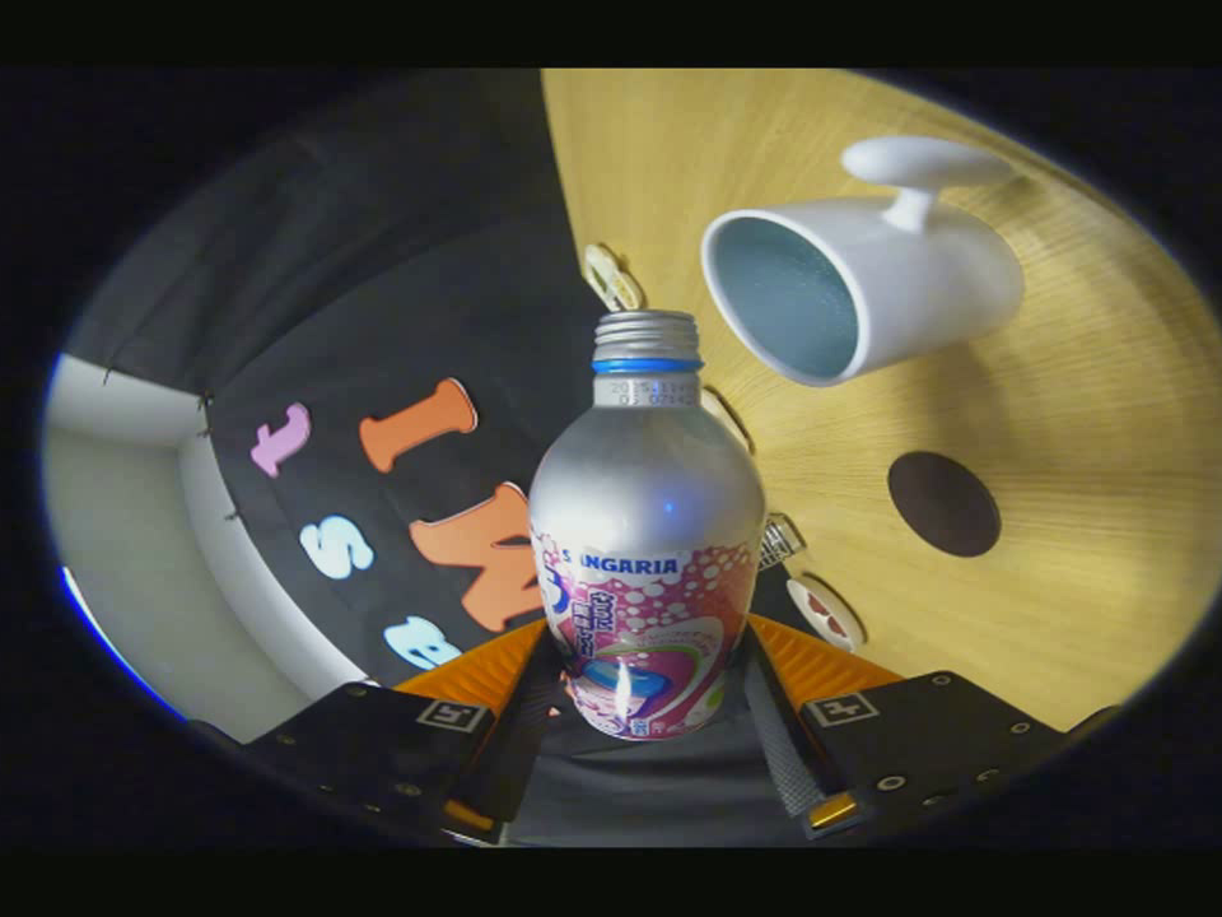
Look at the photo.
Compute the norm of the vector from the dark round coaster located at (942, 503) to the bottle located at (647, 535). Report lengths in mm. Somewhere around 213 mm.
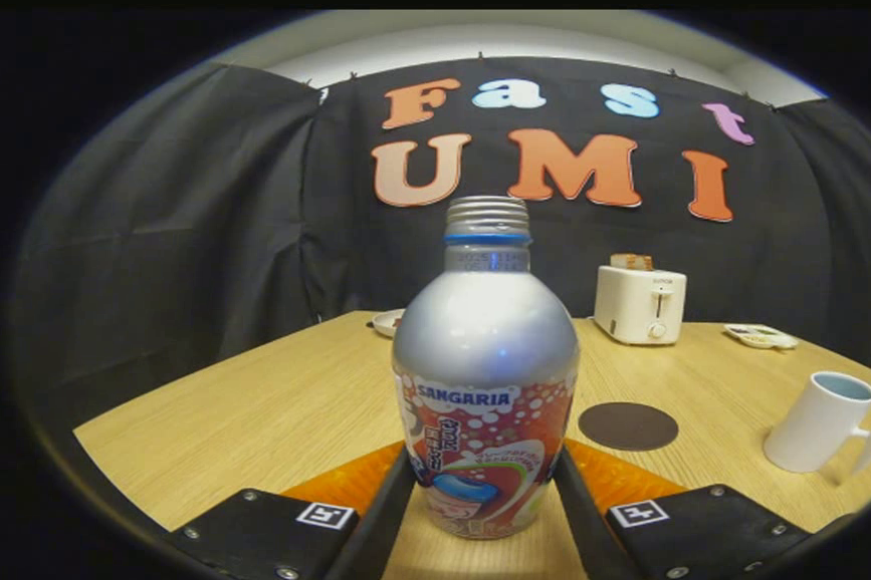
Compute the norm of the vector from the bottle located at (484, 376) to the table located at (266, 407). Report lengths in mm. Somewhere around 299 mm.
